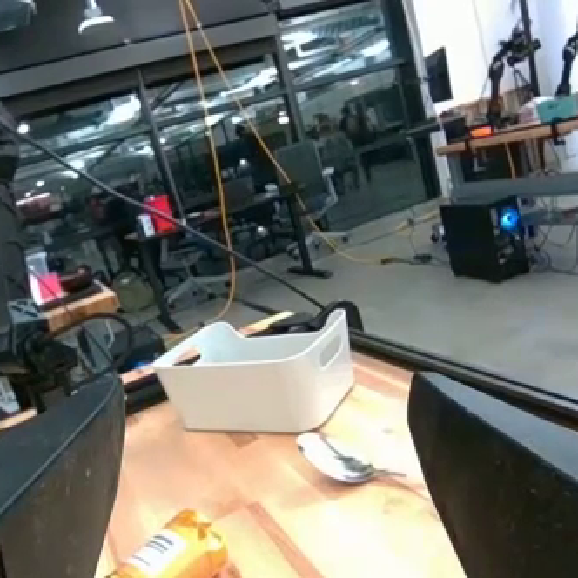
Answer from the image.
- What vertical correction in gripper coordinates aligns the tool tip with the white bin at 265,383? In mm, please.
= 205 down
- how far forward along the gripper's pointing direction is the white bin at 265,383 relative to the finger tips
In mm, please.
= 392
